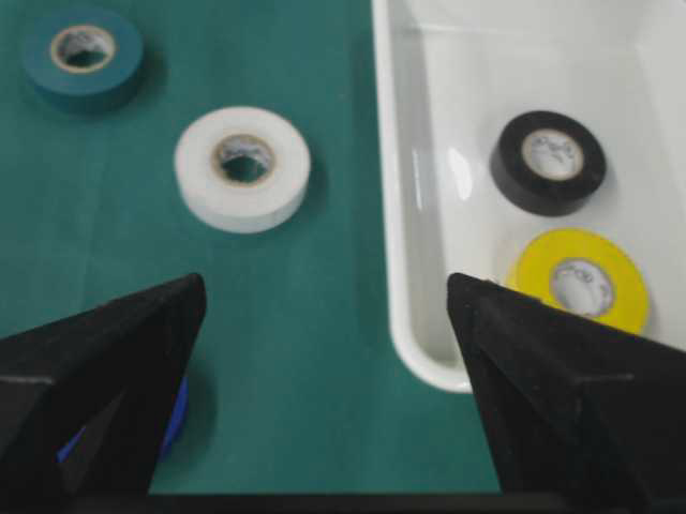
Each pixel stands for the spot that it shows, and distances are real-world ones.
dist the spot at pixel x=438, y=21 to the spot at pixel x=376, y=487?

About 31.1 cm

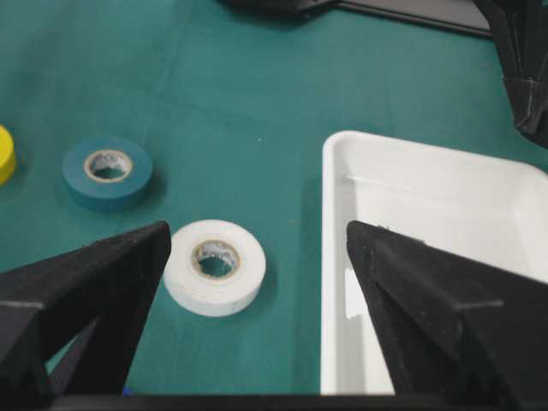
dist the spot at pixel x=102, y=168 to the spot at pixel x=236, y=243?

About 13.5 cm

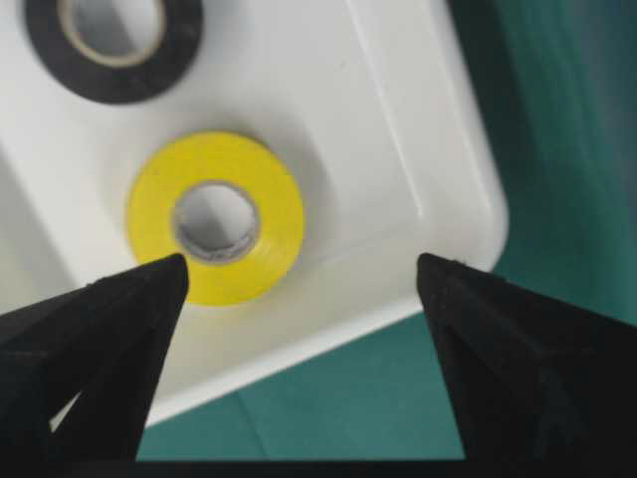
dist the spot at pixel x=103, y=90 to the spot at pixel x=206, y=156?

About 4.6 cm

